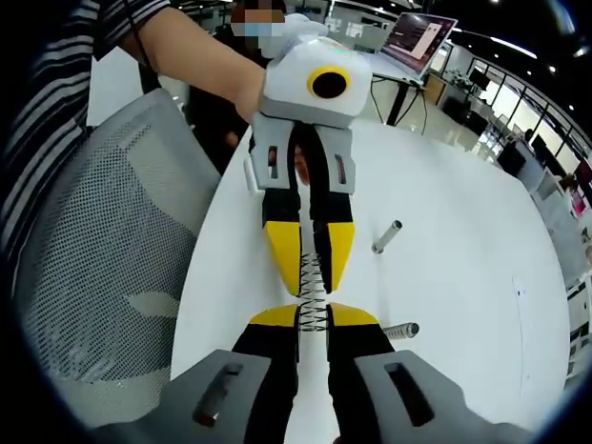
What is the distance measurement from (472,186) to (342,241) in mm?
492

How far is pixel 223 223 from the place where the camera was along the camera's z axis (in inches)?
9.81

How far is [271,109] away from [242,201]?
16.4 centimetres

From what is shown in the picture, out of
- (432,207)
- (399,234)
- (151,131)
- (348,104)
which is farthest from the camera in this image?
(432,207)

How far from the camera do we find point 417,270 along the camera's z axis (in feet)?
0.754

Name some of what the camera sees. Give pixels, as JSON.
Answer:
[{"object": "mesh chair", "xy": [99, 279]}, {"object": "spring", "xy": [315, 287]}]

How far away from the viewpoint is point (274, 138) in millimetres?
134

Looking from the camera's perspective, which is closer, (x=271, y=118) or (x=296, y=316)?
(x=296, y=316)

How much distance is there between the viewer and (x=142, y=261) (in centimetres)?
17.1

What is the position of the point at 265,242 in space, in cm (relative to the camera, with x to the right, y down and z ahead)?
(-3.6, 2.4, 23.9)

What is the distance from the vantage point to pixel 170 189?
0.212m

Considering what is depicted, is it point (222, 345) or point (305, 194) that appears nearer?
point (222, 345)

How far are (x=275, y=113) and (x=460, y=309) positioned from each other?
1.066ft

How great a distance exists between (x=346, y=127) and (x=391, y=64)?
57.9 centimetres

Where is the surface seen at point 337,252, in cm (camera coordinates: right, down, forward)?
(2.8, 2.0, 13.1)

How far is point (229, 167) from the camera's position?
0.313 m

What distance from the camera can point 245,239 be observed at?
23.9 centimetres

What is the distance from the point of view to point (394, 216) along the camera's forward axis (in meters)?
0.280
